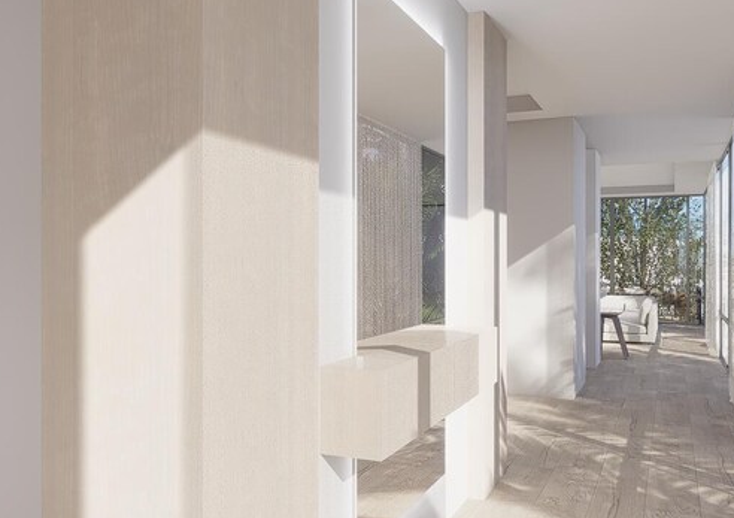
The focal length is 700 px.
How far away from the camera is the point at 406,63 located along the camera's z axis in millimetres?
2809

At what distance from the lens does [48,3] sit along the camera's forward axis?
60.2 inches

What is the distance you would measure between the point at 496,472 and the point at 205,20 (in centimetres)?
306

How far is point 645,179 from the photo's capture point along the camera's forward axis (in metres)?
11.5

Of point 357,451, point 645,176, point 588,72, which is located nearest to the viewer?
point 357,451

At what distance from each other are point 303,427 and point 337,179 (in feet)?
2.74

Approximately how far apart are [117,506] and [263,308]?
0.50 m

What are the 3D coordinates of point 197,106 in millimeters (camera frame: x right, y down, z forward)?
(-335, -302, 1397)

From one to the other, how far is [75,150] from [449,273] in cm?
208

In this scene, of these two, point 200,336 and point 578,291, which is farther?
point 578,291

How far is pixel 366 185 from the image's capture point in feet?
8.05

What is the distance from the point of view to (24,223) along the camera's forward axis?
1575 millimetres

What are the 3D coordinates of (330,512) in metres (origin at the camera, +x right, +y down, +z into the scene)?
(-0.11, 0.79, 2.21)

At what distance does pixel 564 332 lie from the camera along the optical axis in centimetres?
621

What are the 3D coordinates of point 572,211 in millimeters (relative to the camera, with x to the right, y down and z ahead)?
(1864, -433, 6270)

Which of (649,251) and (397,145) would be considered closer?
(397,145)

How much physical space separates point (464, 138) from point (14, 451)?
8.19ft

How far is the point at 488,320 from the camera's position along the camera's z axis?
3.57 meters

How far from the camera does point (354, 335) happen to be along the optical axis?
2.37 metres

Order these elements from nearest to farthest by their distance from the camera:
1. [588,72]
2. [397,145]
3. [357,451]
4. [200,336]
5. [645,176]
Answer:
[200,336], [357,451], [397,145], [588,72], [645,176]

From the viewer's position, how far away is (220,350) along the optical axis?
1452mm

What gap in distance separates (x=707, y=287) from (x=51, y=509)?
977 centimetres

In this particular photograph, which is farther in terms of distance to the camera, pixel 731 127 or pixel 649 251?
pixel 649 251
